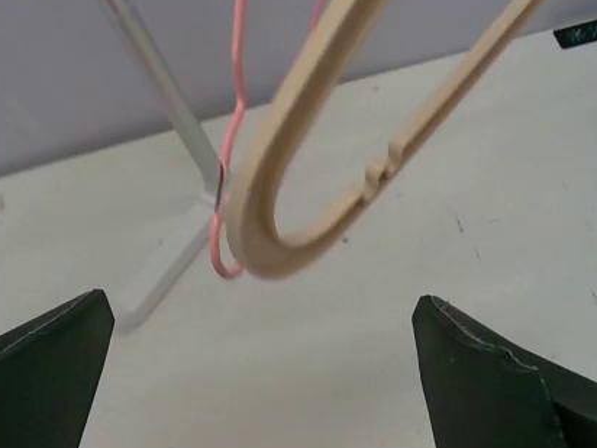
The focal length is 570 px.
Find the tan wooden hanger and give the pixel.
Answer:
[329, 79]

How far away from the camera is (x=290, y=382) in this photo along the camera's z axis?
1.693 feet

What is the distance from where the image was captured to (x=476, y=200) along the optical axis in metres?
0.57

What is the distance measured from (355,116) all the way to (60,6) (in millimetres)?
340

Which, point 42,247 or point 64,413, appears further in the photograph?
point 42,247

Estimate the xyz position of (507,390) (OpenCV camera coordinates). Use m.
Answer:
(0.033, 0.026, 0.089)

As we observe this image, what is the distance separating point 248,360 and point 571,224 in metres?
0.33

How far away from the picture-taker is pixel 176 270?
1.951ft

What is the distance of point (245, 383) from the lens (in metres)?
0.53

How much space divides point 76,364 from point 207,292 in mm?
470

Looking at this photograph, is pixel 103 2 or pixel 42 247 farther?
pixel 42 247

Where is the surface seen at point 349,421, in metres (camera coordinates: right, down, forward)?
(0.044, 0.170, 0.483)

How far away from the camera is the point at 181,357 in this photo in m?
0.56

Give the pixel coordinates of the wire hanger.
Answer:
(238, 63)

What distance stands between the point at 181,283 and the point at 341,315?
0.18 metres

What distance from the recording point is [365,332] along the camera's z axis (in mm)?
524

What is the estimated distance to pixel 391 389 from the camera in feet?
1.61

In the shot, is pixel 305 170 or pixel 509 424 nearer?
pixel 509 424

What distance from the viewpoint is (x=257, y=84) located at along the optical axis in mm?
694
